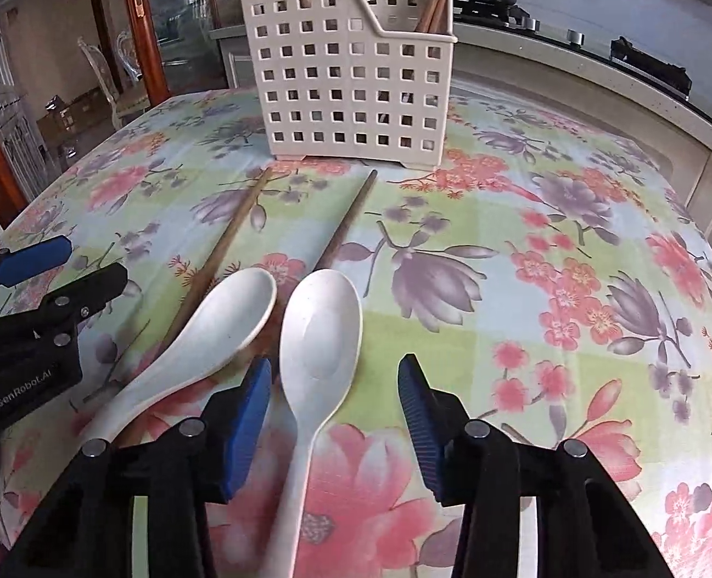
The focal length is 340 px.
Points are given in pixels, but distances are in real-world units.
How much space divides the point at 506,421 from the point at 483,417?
1.1 cm

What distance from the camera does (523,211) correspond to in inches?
8.59

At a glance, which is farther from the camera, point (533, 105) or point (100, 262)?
point (533, 105)

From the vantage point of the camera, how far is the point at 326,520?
0.336 ft

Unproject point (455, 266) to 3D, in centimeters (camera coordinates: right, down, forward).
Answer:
(5.6, -1.3, 18.4)

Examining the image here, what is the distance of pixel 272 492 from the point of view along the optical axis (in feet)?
0.356

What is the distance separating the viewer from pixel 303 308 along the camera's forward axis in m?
0.150

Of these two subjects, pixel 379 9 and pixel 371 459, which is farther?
pixel 379 9

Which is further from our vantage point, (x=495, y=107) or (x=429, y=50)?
(x=495, y=107)

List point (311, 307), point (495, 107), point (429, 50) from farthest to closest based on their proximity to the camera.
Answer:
point (495, 107)
point (429, 50)
point (311, 307)

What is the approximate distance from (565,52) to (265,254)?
23.25 inches

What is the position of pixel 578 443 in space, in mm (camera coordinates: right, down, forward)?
(57, 39, 66)

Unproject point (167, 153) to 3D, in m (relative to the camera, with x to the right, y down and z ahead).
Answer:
(-0.204, -0.148, 0.307)

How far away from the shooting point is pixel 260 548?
0.305ft

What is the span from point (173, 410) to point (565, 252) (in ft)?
0.789

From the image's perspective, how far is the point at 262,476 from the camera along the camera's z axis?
0.113m

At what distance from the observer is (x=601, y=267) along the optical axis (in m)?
0.182

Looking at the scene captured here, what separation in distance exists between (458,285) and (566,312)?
65 mm

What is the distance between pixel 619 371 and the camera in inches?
5.29

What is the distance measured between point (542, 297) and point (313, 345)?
0.126 metres

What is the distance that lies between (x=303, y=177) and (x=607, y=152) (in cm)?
37.4

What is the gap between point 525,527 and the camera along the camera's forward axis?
0.094 meters

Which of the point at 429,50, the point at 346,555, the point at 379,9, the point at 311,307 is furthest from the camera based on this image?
the point at 379,9
